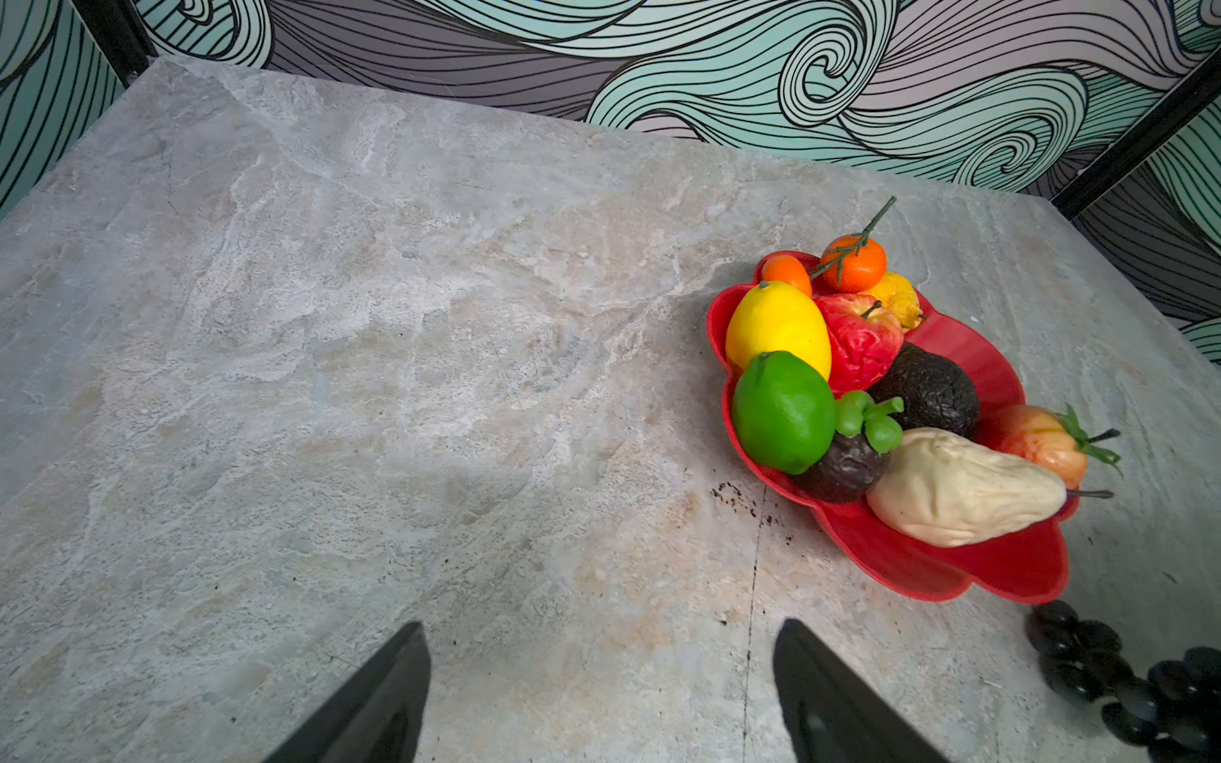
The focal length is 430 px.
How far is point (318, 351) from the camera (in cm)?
27.7
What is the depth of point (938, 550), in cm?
25.4
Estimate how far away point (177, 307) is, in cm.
27.4
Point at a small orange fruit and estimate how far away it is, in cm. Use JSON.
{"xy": [782, 268], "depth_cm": 30.5}
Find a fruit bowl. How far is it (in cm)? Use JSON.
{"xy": [1015, 565], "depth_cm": 24.5}
